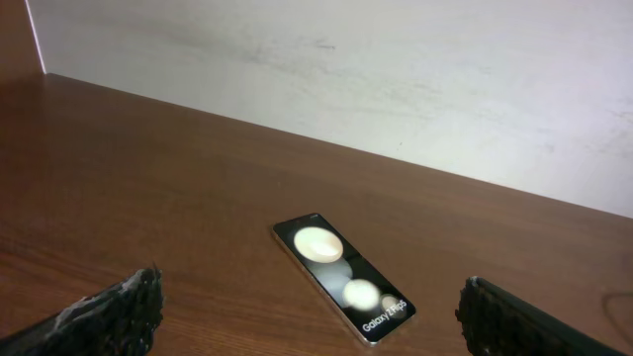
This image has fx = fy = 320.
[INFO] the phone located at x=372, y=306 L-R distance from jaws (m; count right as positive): 0.053
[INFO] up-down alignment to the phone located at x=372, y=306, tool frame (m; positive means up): -0.170
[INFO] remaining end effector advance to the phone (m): 0.149
